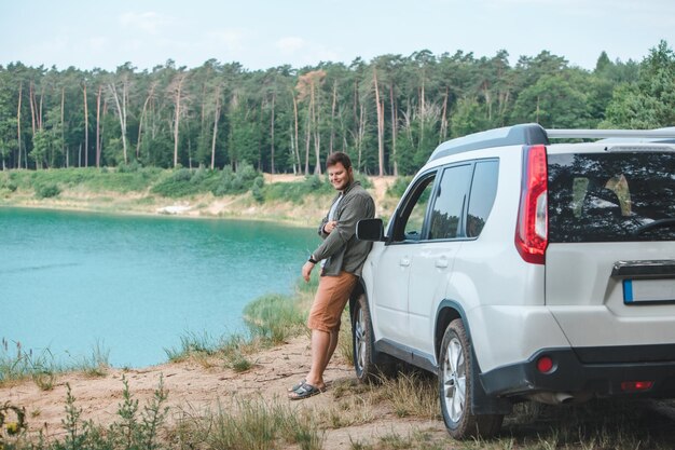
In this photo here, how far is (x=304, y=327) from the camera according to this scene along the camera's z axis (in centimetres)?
1316

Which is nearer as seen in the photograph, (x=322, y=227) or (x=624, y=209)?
(x=624, y=209)

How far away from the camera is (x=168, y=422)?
7.04 meters

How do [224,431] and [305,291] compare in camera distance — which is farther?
[305,291]

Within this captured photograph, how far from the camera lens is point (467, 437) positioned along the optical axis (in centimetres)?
559

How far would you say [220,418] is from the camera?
243 inches

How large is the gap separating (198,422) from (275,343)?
5.17 metres

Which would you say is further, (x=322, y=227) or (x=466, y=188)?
(x=322, y=227)

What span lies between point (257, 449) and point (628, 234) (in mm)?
2597

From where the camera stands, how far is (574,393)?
4.84m

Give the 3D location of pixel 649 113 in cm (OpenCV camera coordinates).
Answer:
(1684, -599, 4912)

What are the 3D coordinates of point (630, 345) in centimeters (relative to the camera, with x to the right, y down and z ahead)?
(152, 63, 473)

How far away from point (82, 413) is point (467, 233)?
13.9ft

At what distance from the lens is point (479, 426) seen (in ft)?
18.0

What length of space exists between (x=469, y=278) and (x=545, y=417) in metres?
1.67

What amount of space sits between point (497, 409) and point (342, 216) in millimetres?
2935

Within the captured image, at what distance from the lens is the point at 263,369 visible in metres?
9.84

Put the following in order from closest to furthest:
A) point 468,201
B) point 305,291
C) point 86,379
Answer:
point 468,201 → point 86,379 → point 305,291

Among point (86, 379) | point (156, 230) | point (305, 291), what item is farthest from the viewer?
point (156, 230)

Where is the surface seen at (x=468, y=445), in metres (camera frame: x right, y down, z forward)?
(0.78, 1.30, 5.39)

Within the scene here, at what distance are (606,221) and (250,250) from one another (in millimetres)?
44883

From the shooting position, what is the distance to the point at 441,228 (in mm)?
6219

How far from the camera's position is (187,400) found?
7906mm
